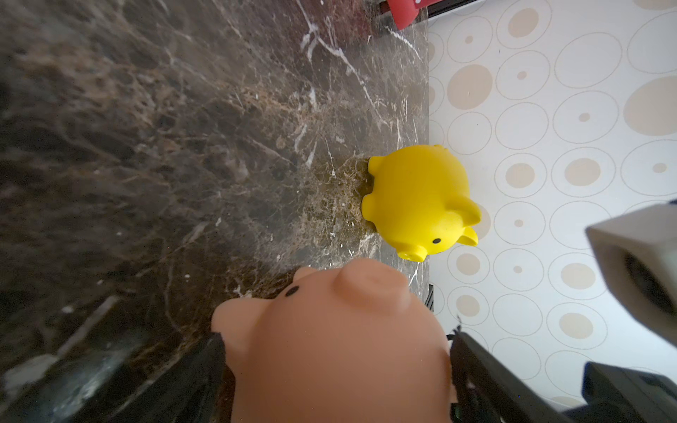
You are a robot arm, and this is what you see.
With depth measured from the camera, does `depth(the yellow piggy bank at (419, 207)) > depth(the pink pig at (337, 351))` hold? yes
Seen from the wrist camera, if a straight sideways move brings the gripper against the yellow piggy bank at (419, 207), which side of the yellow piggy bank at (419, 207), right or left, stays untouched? right
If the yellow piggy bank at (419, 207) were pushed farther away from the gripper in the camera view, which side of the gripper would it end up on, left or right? right
